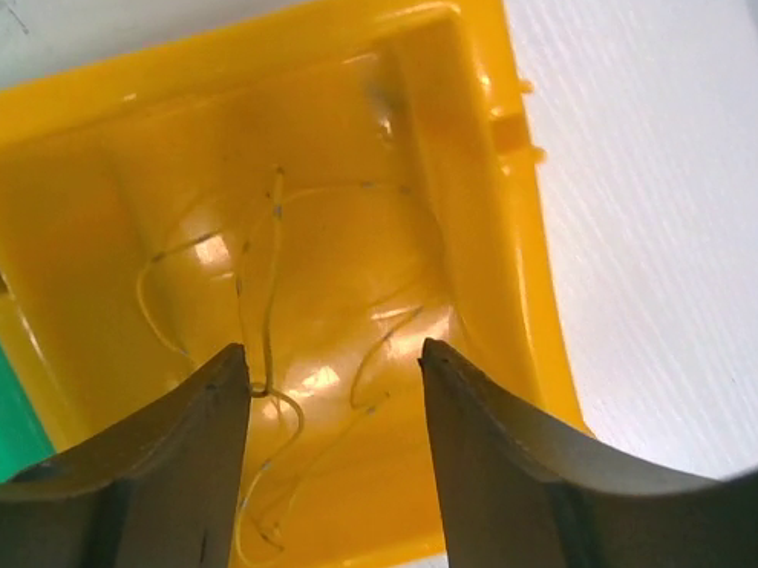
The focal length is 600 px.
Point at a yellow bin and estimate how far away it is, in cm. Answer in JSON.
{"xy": [299, 182], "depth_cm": 19.2}
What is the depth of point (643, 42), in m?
0.19
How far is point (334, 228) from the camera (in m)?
0.20
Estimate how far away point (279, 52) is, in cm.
11.3
